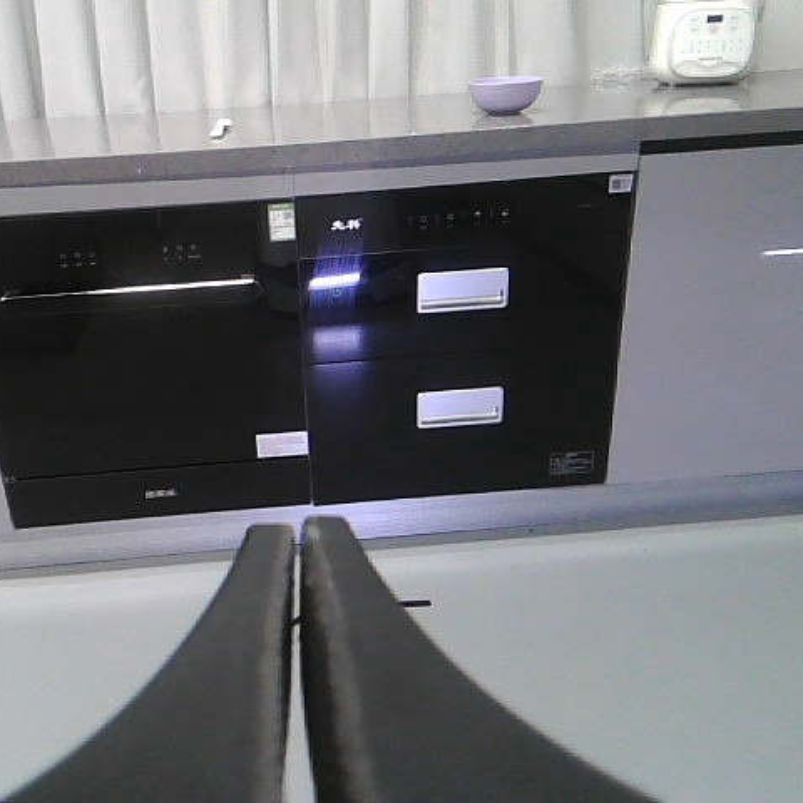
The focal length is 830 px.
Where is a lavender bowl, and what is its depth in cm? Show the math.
Position in the image: (504, 94)
Opposite edges: (472, 97), (539, 94)
Span in pixels = √((539 - 472)² + (97 - 94)²) = 67 px
Real span ≈ 11.5 cm
Distance = focal length · real span / span in pixels = 830 · 11.5 / 67 = 142.5 cm
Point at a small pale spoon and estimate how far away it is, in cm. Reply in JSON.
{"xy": [219, 127], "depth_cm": 151.2}
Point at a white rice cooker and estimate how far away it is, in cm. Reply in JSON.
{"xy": [703, 39], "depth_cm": 166.9}
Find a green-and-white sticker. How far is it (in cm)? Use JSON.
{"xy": [278, 216], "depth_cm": 140.6}
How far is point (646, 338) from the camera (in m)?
1.534
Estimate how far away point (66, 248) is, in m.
1.406
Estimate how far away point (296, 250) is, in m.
1.431
